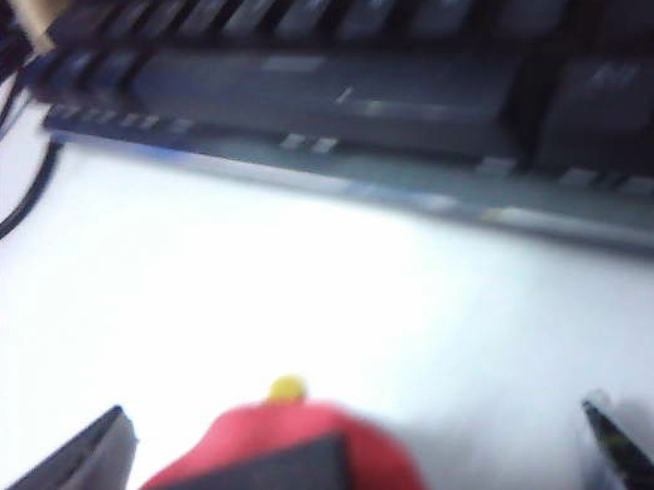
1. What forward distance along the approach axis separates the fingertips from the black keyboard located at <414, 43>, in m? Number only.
0.053
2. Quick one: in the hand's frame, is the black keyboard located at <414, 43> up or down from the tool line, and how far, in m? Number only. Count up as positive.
0.047
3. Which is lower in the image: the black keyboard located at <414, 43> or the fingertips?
the fingertips
